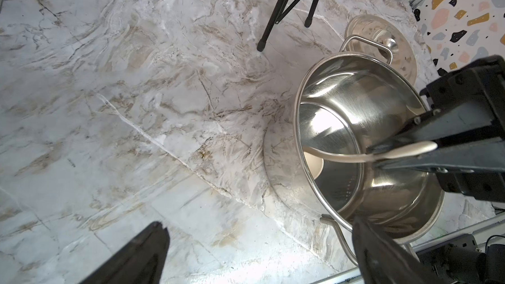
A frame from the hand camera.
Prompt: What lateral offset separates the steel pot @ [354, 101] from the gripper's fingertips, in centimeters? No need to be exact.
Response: 21 cm to the right

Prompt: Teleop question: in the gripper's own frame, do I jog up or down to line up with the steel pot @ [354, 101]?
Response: down

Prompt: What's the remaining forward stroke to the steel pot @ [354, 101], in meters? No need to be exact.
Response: 0.33 m

